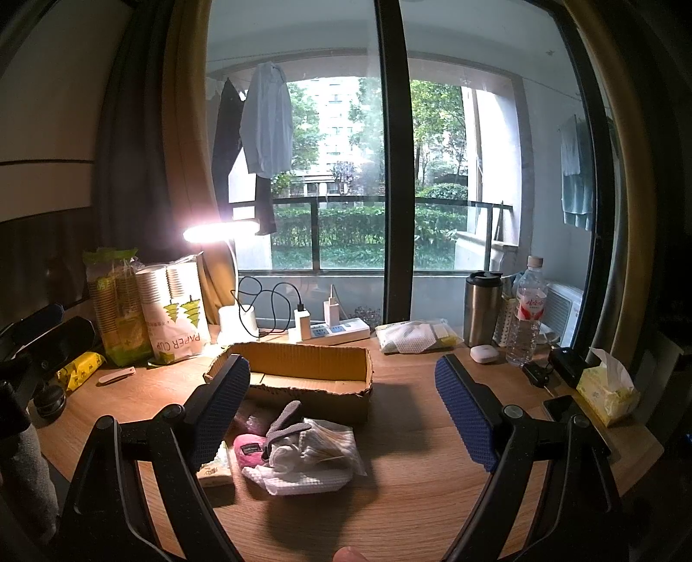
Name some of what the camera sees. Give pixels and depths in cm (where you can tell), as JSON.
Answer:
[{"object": "empty open cardboard box", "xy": [299, 374], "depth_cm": 47.3}, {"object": "grey sock", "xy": [286, 422], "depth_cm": 29.8}, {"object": "tissue box", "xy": [608, 391]}, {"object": "steel mug", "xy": [482, 308], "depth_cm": 52.1}, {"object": "white cloth", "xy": [303, 474], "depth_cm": 23.5}, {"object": "clear bag", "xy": [333, 441]}]

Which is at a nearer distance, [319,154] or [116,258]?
[116,258]

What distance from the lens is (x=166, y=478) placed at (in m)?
0.04

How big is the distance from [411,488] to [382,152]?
75.6 centimetres

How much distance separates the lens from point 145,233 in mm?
525

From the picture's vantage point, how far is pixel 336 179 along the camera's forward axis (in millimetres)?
719

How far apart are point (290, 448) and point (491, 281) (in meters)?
0.49

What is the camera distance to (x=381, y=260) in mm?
766

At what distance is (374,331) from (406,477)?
430 mm

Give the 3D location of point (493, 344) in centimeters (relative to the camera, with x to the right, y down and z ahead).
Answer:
(35.5, 14.6, 54.1)

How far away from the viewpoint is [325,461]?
10.25 inches

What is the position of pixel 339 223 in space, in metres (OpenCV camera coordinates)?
(-0.006, -0.169, 0.752)

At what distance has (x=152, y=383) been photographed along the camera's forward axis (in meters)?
0.41

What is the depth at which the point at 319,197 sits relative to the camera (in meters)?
0.74

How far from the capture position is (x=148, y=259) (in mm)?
514

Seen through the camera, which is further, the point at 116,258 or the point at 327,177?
the point at 327,177

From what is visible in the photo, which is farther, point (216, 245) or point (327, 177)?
point (327, 177)

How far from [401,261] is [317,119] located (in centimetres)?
48.2
